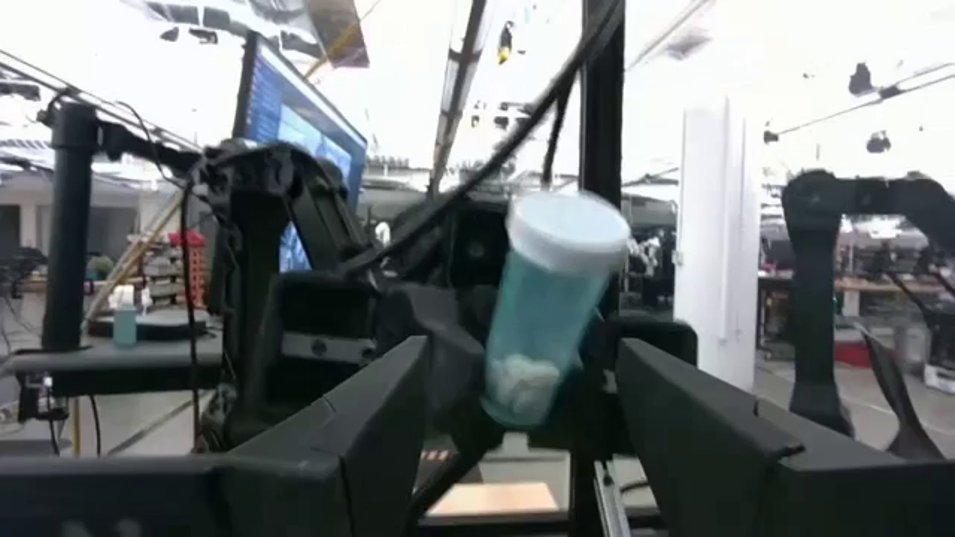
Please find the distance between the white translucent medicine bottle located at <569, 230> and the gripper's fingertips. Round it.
3 centimeters
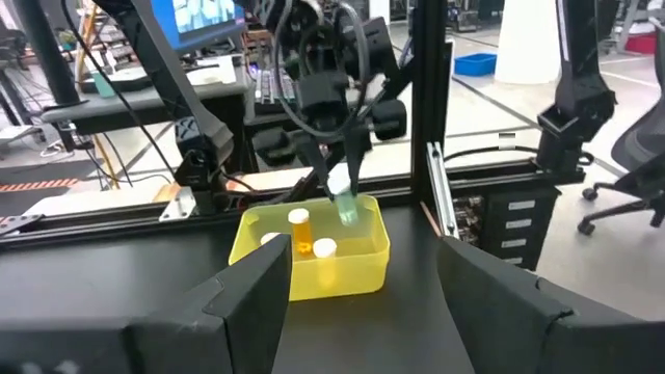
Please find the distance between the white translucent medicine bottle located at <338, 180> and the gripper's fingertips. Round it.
29 centimeters
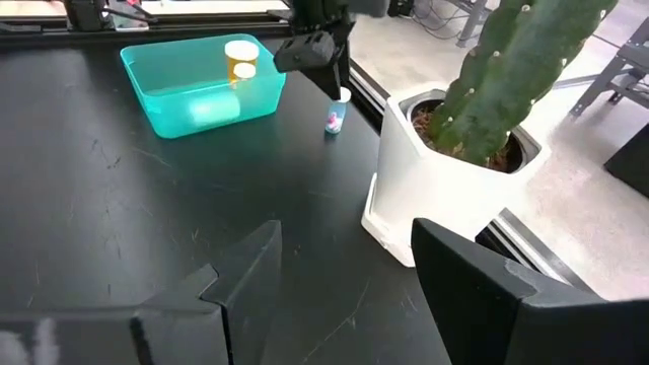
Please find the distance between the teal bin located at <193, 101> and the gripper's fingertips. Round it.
34 centimeters
